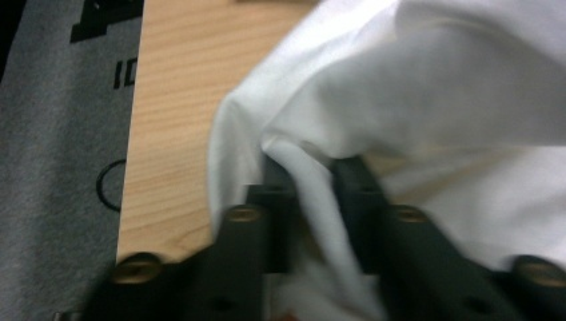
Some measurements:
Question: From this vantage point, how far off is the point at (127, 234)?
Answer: 12.7 centimetres

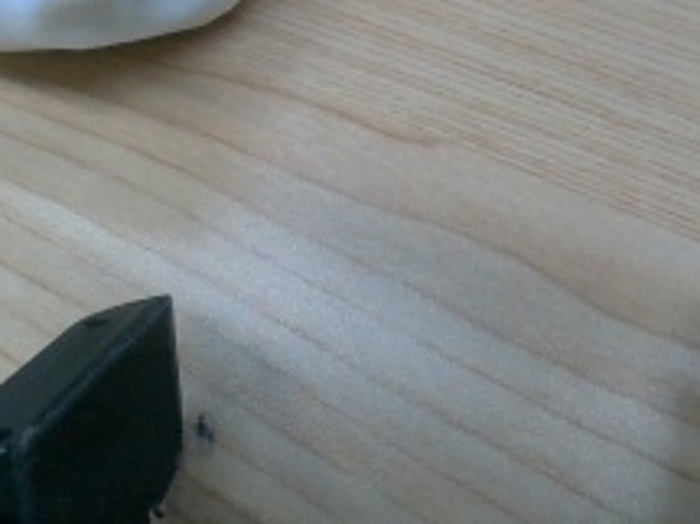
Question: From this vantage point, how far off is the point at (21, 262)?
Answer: 14.2 centimetres

